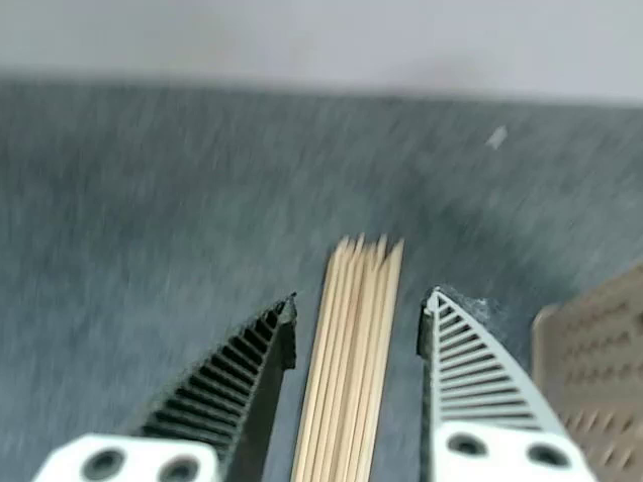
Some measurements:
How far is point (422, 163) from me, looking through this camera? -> 38.1 cm
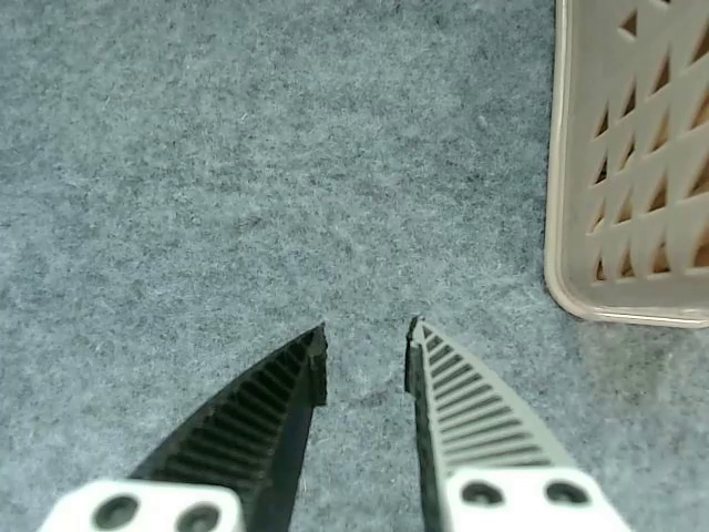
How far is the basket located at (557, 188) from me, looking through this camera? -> 18.5 cm
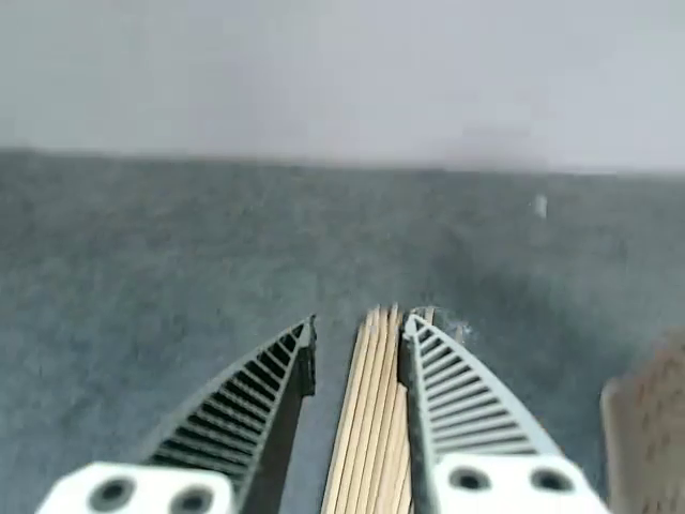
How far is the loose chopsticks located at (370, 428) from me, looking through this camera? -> 29.5 cm
